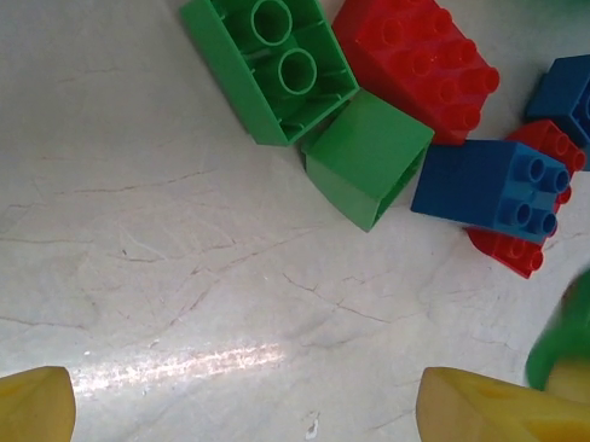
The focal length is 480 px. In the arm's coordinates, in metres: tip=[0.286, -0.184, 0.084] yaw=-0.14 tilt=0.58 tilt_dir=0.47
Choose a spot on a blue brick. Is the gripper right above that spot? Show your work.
Blue brick: at (580, 97)
Spot straight below the gripper: (143, 299)
Error right in the picture ≈ 0.188 m
Error up in the picture ≈ 0.070 m
Picture right, in the arm's axes = (cos(yaw), sin(yaw)) = (cos(-0.14), sin(-0.14)) = (0.990, -0.140)
Picture up, in the arm's axes = (-sin(yaw), cos(yaw)) = (0.140, 0.990)
Move = error right × picture right + error up × picture up = 0.188 × (0.990, -0.140) + 0.070 × (0.140, 0.990) = (0.196, 0.043) m
Goal = tip + move = (0.286, -0.184) + (0.196, 0.043) = (0.482, -0.141) m
Distance to move = √(0.196² + 0.043²) = 0.201 m
Lined up (within 0.02 m)? 0.201 ≥ 0.02, so no
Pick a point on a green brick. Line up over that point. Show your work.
Green brick: at (261, 32)
Spot straight below the gripper: (143, 299)
Error right in the picture ≈ 0.034 m
Error up in the picture ≈ 0.083 m
Picture right, in the arm's axes = (cos(yaw), sin(yaw)) = (cos(-0.14), sin(-0.14)) = (0.990, -0.140)
Picture up, in the arm's axes = (-sin(yaw), cos(yaw)) = (0.140, 0.990)
Move = error right × picture right + error up × picture up = 0.034 × (0.990, -0.140) + 0.083 × (0.140, 0.990) = (0.045, 0.077) m
Goal = tip + move = (0.286, -0.184) + (0.045, 0.077) = (0.331, -0.107) m
Distance to move = √(0.045² + 0.077²) = 0.089 m
Lined up to begin with (within 0.02 m)? 0.089 ≥ 0.02, so no
